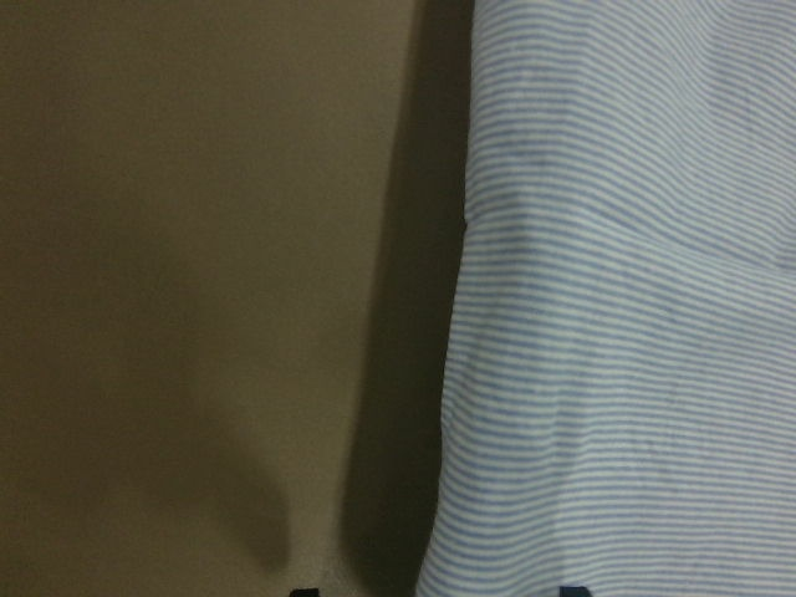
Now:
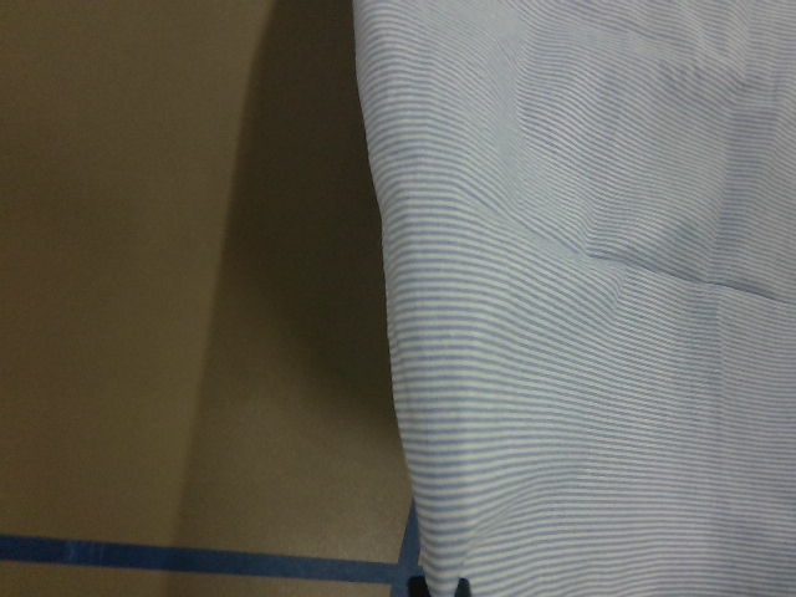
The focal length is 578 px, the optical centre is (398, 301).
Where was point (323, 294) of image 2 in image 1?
[392, 426]
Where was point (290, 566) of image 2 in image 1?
out of view
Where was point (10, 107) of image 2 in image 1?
out of view
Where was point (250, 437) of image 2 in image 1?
out of view
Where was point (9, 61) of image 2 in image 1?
out of view
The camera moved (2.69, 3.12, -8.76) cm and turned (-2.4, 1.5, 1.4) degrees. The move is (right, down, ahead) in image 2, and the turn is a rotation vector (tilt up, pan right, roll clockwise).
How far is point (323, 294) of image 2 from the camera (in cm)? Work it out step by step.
Match in image 1: (392, 426)
Lens distortion: small
Without the rotation = (392, 426) rotated by (2.4, -1.5, -1.4) degrees = (380, 401)
Disparity in y = 401 - 294 = 107 px
Pixels from centre = 401 - 301 = 100 px
Depth = (focal length * move down - pixels from centre * move ahead) / disparity = (578 * 3.12 - 100 * (-8.76)) / 107 = (1803.36 - (-876)) / 107 = 2679.36 / 107 = 25.0 cm
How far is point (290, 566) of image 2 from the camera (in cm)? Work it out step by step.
Match in image 1: out of view, so can't triangulate
Depth by eye ~ 24.0 cm
